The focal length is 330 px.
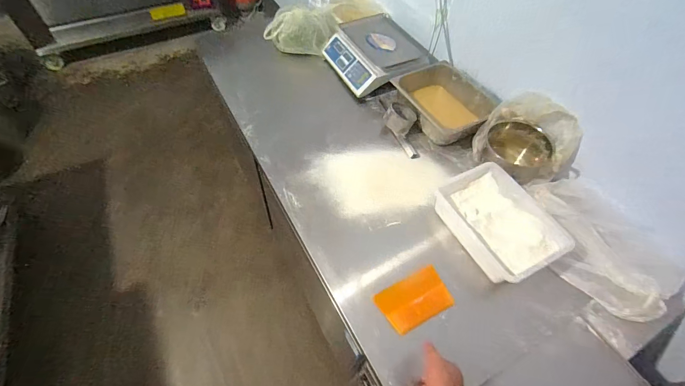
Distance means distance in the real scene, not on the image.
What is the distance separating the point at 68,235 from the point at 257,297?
105.7 cm

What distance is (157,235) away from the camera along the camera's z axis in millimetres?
1835

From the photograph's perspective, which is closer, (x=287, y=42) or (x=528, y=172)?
(x=528, y=172)

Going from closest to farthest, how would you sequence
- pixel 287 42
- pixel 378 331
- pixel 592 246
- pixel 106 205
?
1. pixel 378 331
2. pixel 592 246
3. pixel 287 42
4. pixel 106 205

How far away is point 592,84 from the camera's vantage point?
1.03m

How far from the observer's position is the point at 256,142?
1.12 meters

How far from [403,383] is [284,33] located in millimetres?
1311

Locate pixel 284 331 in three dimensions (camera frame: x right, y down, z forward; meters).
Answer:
(-0.277, 0.656, 1.525)

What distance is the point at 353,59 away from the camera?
1.30 metres

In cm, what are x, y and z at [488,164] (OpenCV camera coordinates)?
(44.6, -8.7, 101.7)

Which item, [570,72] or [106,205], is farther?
[106,205]

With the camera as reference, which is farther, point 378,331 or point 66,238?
point 66,238

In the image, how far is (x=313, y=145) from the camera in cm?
113.7

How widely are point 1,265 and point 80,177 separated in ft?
1.99

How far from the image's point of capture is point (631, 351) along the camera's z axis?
2.595 ft

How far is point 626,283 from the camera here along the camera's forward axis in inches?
34.75

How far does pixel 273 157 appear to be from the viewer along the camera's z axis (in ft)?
3.54

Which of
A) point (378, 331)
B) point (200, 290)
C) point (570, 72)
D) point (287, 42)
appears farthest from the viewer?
point (200, 290)

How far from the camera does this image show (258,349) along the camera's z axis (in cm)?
149.1

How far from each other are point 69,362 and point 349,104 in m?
1.66

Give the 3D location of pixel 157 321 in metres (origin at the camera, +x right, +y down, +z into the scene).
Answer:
(-0.921, 0.635, 1.573)

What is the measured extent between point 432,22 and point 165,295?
174.2cm

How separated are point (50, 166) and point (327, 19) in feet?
6.36
